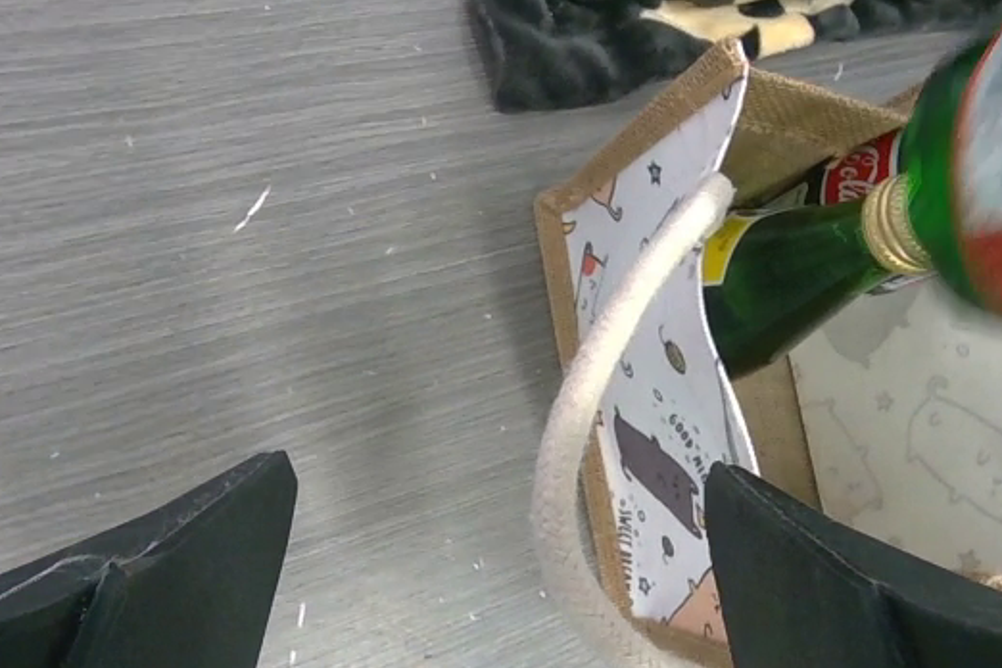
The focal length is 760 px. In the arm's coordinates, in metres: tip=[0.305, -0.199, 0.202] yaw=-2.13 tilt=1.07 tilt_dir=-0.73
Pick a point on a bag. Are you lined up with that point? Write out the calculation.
Bag: pixel (663, 452)
Spot straight below the gripper: (366, 490)
Gap right in the image: about 0.104 m
Gap up in the image: about 0.015 m
Image right, in the arm's axes = (cos(yaw), sin(yaw)) = (cos(-2.13), sin(-2.13)) = (-0.531, -0.848)
Image up, in the arm's axes = (-sin(yaw), cos(yaw)) = (0.848, -0.531)
Move = gap right * image right + gap up * image up = 0.104 * (-0.531, -0.848) + 0.015 * (0.848, -0.531) = (-0.043, -0.096) m
Goal = tip + move = (0.305, -0.199) + (-0.043, -0.096) = (0.262, -0.295) m
Length of the move = sqrt((-0.043)^2 + (-0.096)^2) = 0.105 m
Lined up (within 0.02 m)? 0.105 >= 0.02, so no
